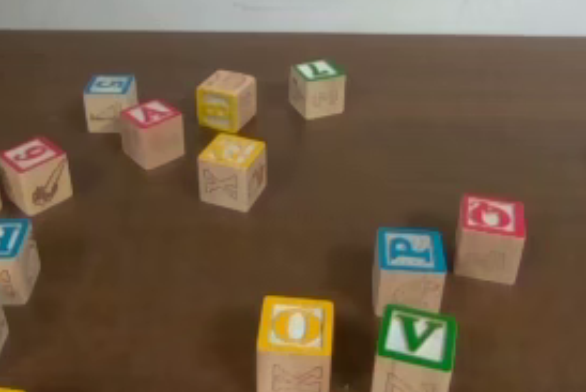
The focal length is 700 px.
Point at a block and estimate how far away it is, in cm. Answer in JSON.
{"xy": [296, 320], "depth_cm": 29.0}
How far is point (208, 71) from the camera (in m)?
0.56
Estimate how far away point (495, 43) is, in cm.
60.1
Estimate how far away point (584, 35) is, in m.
0.61
